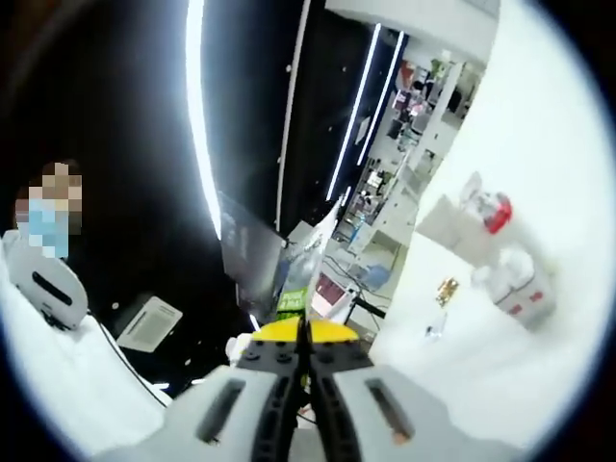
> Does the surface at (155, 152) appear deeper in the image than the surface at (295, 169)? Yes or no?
no
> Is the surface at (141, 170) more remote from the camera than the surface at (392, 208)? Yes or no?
no
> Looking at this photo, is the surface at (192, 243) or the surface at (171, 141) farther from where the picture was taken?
the surface at (192, 243)
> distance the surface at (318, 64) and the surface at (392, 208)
8.3 ft
